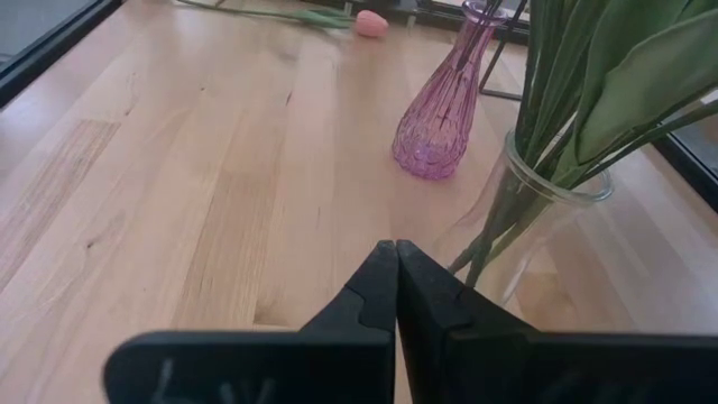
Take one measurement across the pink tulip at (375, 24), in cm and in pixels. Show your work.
Real size: about 4.7 cm
Endpoints: (355, 21), (387, 27)
Size in the image = sqrt((387 - 355)^2 + (27 - 21)^2) = 33 px
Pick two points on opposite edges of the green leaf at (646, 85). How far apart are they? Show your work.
Real size: about 1.5 cm
Endpoints: (628, 55), (663, 112)
Size in the image = sqrt((663 - 628)^2 + (112 - 55)^2) = 67 px
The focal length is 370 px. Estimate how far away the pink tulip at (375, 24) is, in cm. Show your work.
Depth = focal length * real size / size in the image = 370 * 4.7 / 33 = 52.7 cm
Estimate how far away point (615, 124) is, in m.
0.097
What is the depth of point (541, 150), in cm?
14.3
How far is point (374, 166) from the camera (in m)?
0.340
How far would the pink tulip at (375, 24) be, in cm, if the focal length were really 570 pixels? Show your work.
Depth = focal length * real size / size in the image = 570 * 4.7 / 33 = 81.2 cm
